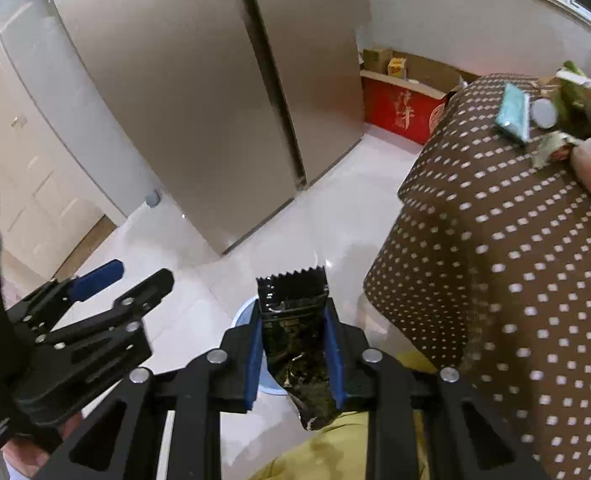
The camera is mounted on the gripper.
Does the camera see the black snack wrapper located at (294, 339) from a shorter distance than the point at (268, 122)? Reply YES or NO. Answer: YES.
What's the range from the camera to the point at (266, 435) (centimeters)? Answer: Around 58.4 cm.
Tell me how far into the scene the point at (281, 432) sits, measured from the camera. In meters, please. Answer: Around 0.586 m.
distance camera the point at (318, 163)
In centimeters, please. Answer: Around 101.9 cm.
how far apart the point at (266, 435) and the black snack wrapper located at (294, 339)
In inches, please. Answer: Around 28.1 in.
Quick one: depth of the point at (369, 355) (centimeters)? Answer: Around 7.6 cm.
